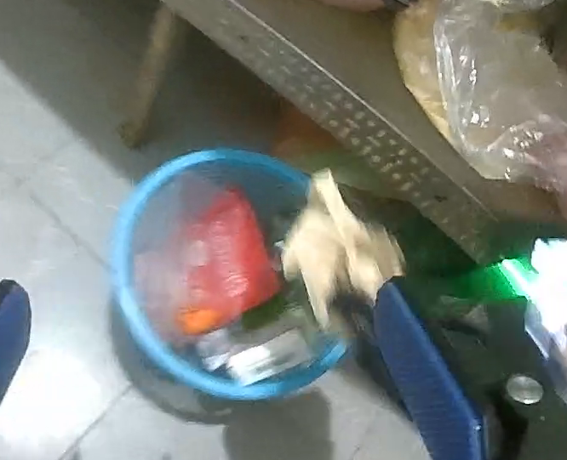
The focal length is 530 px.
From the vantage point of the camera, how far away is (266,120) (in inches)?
33.47

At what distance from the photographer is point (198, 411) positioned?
630mm

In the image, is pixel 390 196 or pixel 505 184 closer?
pixel 505 184

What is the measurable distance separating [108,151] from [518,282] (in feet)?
2.097

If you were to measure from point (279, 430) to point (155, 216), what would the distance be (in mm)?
341

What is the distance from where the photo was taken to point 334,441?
685mm

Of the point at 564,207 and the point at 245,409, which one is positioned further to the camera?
the point at 245,409

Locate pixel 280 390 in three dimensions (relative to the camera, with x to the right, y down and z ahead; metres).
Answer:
(0.000, 0.146, 0.459)

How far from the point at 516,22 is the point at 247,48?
0.241 meters

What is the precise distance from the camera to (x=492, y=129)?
0.930 ft

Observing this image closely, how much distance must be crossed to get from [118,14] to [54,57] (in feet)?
0.519

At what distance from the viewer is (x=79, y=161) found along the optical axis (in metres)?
0.696

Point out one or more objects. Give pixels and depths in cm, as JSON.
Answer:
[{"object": "blue bin", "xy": [148, 339], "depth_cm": 42.8}]

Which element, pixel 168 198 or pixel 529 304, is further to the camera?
pixel 168 198

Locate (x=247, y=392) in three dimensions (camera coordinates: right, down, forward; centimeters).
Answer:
(-2.8, 14.4, 44.6)

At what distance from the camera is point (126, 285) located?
44.0 cm

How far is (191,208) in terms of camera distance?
548 mm

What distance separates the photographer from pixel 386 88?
447 millimetres
